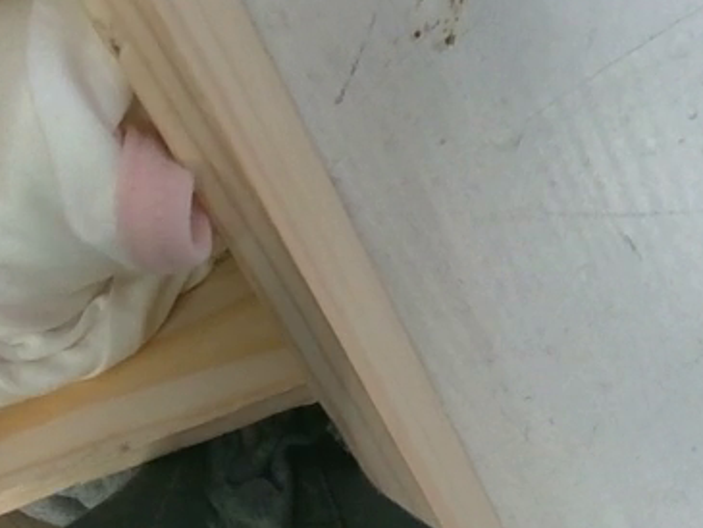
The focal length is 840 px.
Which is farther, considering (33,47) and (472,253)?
(472,253)

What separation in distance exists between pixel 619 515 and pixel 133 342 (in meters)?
0.132

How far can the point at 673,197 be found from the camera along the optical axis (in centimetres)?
16.0

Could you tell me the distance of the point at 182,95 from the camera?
0.090 m

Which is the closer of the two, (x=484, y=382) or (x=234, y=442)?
(x=234, y=442)

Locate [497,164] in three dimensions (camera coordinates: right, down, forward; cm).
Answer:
(2.6, -1.7, 15.5)

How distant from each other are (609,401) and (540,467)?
23 mm

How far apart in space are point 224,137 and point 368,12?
0.181ft

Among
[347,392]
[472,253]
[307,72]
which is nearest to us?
[347,392]

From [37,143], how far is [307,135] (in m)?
0.054

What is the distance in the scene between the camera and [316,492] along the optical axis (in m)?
0.105

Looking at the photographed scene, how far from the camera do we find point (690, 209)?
0.162m

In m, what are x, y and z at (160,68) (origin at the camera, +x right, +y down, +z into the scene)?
(-0.020, -0.021, 0.089)

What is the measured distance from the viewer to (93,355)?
0.128 meters

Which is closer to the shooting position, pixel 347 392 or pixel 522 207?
pixel 347 392

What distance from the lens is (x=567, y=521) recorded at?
8.03 inches

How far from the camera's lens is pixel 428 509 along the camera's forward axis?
0.414ft

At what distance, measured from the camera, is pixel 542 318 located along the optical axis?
0.173 meters

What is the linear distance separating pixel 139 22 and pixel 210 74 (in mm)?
12

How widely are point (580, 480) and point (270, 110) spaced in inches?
4.79

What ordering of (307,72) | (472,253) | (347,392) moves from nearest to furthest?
(347,392), (307,72), (472,253)

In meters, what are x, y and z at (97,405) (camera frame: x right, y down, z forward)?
(-0.040, 0.022, 0.126)

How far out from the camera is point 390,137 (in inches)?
5.95
